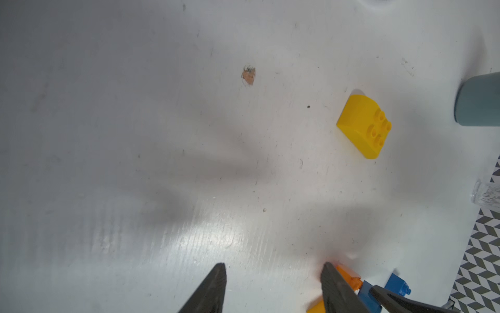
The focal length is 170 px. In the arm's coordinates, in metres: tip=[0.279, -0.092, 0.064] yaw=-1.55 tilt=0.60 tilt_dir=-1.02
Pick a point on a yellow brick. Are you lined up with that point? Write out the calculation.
Yellow brick: pixel (363, 123)
Spot straight below the gripper: (232, 226)
Offset right in the picture: about 0.121 m
Offset up in the picture: about 0.075 m
Picture right, in the arm's axes = (cos(yaw), sin(yaw)) = (cos(-1.55), sin(-1.55)) = (0.021, -1.000)
Picture up, in the arm's axes = (-sin(yaw), cos(yaw)) = (1.000, 0.021)
Move = offset right * picture right + offset up * picture up = 0.121 * (0.021, -1.000) + 0.075 * (1.000, 0.021) = (0.078, -0.119) m
Goal = tip + move = (0.279, -0.092) + (0.078, -0.119) = (0.357, -0.211) m
Distance to move = sqrt(0.078^2 + (-0.119)^2) = 0.142 m
Lined up (within 0.02 m)? 0.142 >= 0.02, so no
